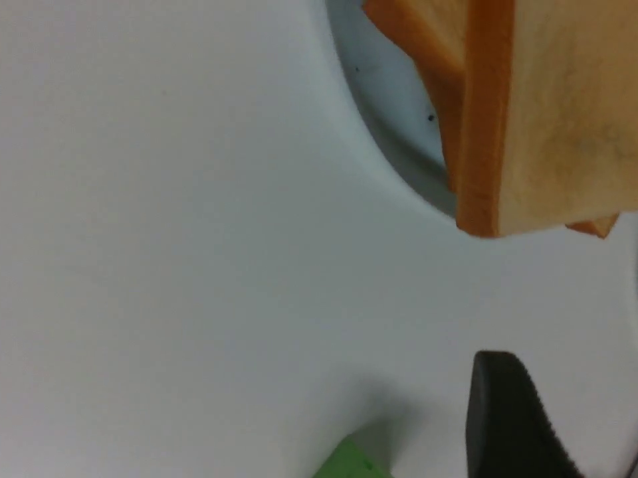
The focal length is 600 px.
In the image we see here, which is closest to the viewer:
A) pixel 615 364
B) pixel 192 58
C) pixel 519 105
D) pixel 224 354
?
pixel 519 105

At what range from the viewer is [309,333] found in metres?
0.217

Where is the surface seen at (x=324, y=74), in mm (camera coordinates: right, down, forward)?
(2, -54, 196)

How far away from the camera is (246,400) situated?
0.689ft

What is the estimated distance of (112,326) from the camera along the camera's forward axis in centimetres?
18.1

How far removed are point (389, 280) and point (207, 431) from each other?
0.085 metres

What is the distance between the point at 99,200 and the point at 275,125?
0.188ft

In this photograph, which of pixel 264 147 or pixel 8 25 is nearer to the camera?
pixel 8 25

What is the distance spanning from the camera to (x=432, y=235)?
23.6 cm

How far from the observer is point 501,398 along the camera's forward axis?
0.312 ft

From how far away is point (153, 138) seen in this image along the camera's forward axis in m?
0.175

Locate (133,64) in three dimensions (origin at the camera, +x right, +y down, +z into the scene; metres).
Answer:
(-0.050, -0.048, 0.168)

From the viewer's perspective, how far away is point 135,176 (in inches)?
6.86

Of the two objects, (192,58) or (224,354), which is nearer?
(192,58)

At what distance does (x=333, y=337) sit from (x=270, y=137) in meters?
0.079

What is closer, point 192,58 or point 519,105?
point 519,105

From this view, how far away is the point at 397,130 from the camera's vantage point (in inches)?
8.18

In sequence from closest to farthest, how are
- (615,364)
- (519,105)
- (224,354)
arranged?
(519,105) → (224,354) → (615,364)

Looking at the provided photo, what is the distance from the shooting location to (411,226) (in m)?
0.229

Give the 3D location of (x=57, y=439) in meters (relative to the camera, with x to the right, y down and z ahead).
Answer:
(-0.076, 0.059, 0.180)

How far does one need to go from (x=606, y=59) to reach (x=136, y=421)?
17.6cm

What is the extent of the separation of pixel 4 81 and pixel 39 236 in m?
0.040

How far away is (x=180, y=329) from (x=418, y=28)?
11.4 cm
